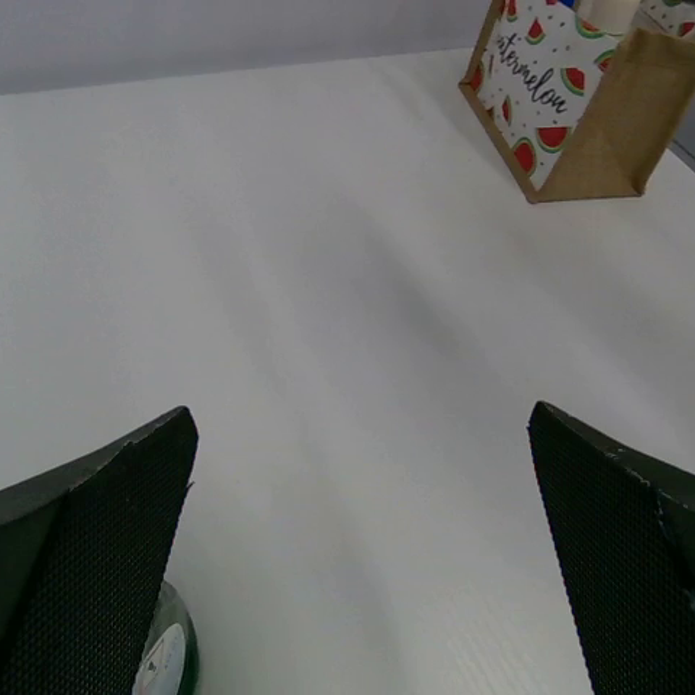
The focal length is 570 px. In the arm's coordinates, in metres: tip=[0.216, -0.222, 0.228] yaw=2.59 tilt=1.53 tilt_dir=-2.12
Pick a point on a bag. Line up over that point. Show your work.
Bag: pixel (581, 104)
Where the gripper would land: (311, 607)
Offset right in the picture ≈ 0.200 m
Offset up in the picture ≈ 0.383 m
Picture right, in the arm's axes = (cos(yaw), sin(yaw)) = (cos(2.59), sin(2.59)) = (-0.852, 0.524)
Picture up, in the arm's axes = (-sin(yaw), cos(yaw)) = (-0.524, -0.852)
Move = offset right * picture right + offset up * picture up = 0.200 * (-0.852, 0.524) + 0.383 * (-0.524, -0.852) = (-0.371, -0.222) m
Goal = tip + move = (0.216, -0.222) + (-0.371, -0.222) = (-0.155, -0.444) m
Distance to move = sqrt((-0.371)^2 + (-0.222)^2) = 0.432 m
Already lined up (within 0.02 m)? 0.432 >= 0.02, so no
